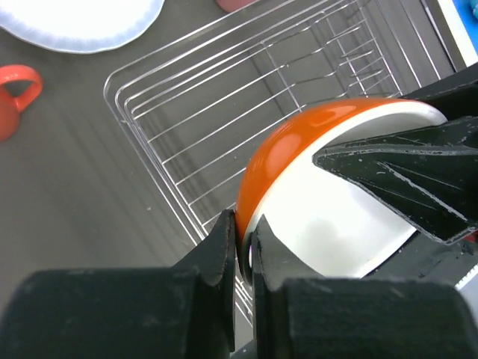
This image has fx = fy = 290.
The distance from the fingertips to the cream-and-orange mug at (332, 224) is 6.1 centimetres.
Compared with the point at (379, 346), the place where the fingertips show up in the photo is higher.
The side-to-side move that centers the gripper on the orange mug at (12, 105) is 23.8 centimetres to the left.
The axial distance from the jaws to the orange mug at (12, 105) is 16.4 centimetres.
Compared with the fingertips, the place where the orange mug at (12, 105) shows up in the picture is higher.
